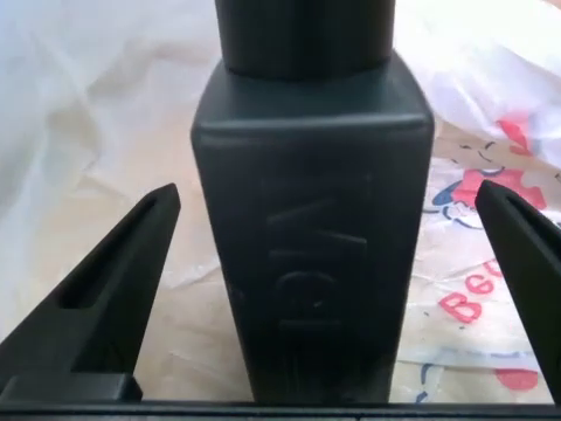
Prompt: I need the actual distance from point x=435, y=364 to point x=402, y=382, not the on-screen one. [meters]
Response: Around 0.014 m.

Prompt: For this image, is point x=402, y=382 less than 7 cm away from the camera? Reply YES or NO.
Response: NO

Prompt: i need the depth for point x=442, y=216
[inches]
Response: Its depth is about 7.3 in.

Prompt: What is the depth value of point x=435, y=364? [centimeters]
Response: Close to 12.5 cm.

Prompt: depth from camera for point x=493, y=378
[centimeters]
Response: Approximately 12.0 cm.

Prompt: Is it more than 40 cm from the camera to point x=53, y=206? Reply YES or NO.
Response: NO

